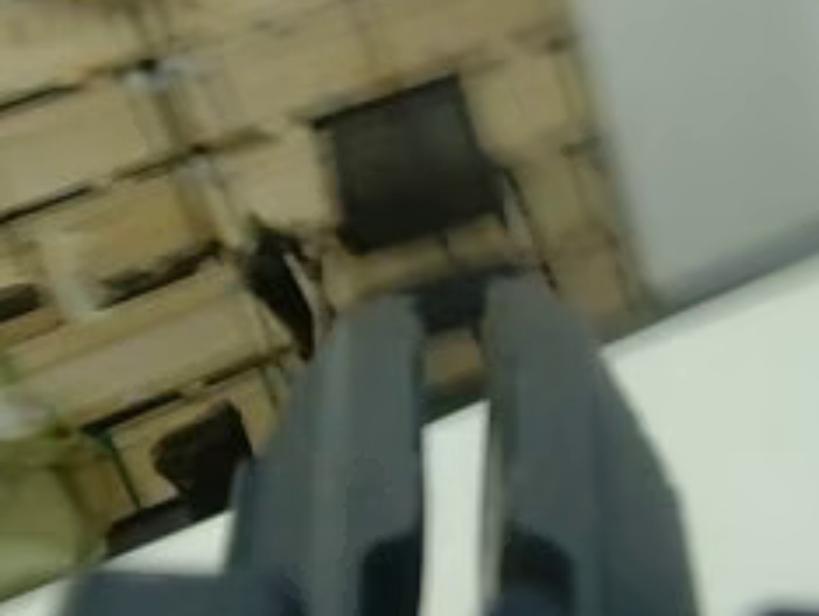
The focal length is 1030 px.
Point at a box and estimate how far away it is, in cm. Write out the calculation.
Position in the image: (71, 141)
Edge pixels: (54, 100), (83, 187)
Size in pixels = √((83 − 54)² + (187 − 100)²) = 92 px
True size ≈ 20.9 cm
Distance from the camera = focal length × true size ÷ size in pixels = 1030 × 20.9 ÷ 92 = 234.0 cm
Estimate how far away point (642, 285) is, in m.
2.705
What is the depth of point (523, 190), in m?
2.633
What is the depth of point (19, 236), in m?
2.545
